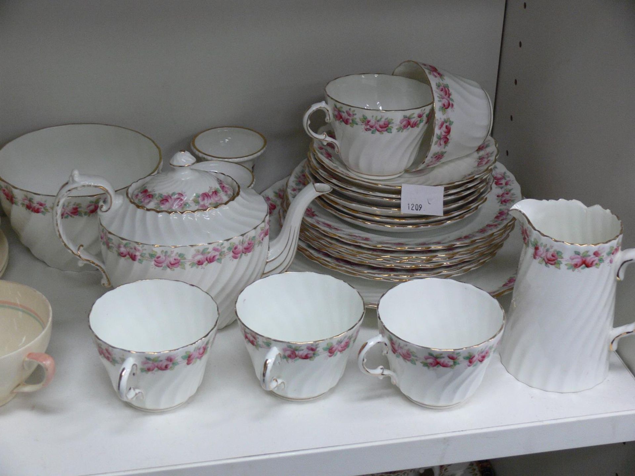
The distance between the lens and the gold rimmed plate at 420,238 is 80.7 centimeters.
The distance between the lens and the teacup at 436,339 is 75.2 centimeters.
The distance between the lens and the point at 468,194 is 80.7 centimeters.
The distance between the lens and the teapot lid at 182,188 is 73.4 centimeters.
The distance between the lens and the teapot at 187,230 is 71.8 centimeters.
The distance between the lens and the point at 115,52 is 86.3 centimeters.
